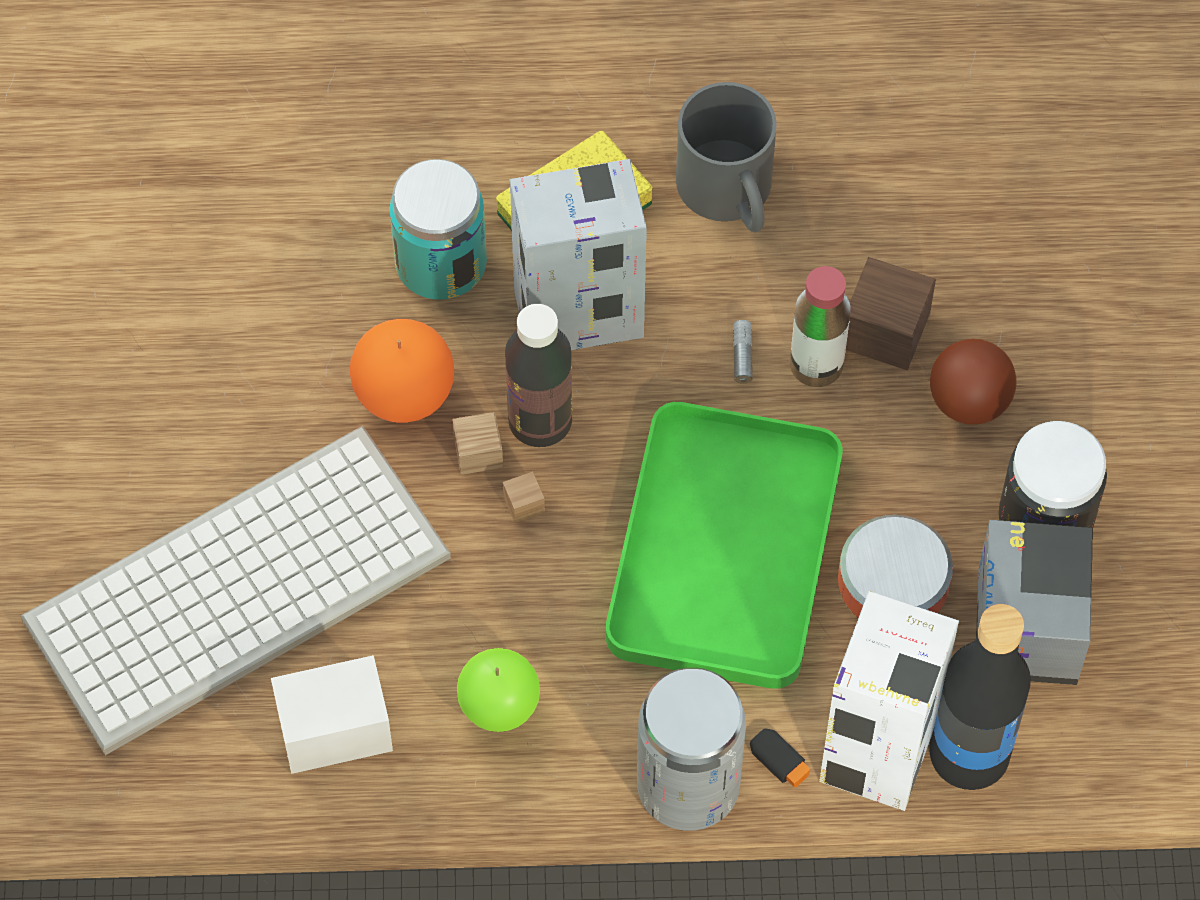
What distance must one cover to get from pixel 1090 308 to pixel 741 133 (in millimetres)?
315

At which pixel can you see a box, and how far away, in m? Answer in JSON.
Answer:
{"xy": [582, 250], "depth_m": 2.616}

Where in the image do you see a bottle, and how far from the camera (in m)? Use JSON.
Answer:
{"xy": [538, 378], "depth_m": 2.614}

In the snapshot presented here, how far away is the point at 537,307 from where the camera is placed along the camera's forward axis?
2.591m

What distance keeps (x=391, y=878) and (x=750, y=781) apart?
0.820 meters

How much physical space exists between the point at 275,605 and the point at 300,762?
13.0 centimetres

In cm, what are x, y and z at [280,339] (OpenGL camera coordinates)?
(-25.2, 8.7, -275.5)

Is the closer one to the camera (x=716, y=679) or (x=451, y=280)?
(x=716, y=679)

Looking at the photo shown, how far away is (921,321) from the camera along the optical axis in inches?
107.00

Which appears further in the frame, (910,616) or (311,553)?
(311,553)

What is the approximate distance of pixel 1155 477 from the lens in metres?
2.700

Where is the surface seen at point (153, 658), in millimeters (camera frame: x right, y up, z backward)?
(-334, -156, -2611)

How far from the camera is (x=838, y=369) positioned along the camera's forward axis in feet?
8.940

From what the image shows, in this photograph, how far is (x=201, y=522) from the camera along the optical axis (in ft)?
8.747

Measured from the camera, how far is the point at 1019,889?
3.321m

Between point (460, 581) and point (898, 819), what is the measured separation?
0.379 metres

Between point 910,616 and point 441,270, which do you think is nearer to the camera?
point 910,616

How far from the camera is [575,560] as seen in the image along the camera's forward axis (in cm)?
266.7

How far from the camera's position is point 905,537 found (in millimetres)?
2637
